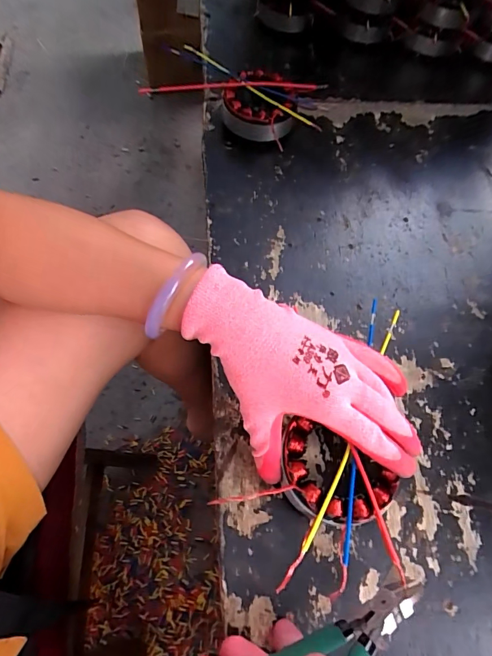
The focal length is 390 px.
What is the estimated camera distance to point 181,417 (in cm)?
88.6

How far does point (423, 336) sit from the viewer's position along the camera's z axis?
1.250ft

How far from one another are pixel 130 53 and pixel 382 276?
5.268ft

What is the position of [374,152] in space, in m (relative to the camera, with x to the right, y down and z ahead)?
(0.156, -0.212, 0.480)

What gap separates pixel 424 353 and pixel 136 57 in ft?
5.249

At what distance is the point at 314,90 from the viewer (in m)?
0.477

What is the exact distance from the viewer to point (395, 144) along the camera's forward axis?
0.485m

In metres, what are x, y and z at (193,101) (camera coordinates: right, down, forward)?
(-0.184, -0.788, 1.372)

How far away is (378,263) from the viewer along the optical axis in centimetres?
41.0

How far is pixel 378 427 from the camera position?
270 mm

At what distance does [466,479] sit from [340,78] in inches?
20.49

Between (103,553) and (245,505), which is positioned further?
(103,553)

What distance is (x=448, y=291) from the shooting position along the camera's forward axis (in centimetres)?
40.7

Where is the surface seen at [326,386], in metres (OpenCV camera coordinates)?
(0.051, 0.037, 0.253)

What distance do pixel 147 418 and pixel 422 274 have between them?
2.201ft

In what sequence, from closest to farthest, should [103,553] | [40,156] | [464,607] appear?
[464,607] → [103,553] → [40,156]

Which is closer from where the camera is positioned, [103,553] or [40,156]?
[103,553]

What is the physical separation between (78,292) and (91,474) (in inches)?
21.64

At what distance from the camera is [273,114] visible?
17.50 inches

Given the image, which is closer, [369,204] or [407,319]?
[407,319]

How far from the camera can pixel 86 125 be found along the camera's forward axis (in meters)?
1.270

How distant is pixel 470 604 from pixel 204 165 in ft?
1.561

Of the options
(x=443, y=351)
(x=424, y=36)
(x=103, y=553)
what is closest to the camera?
(x=443, y=351)
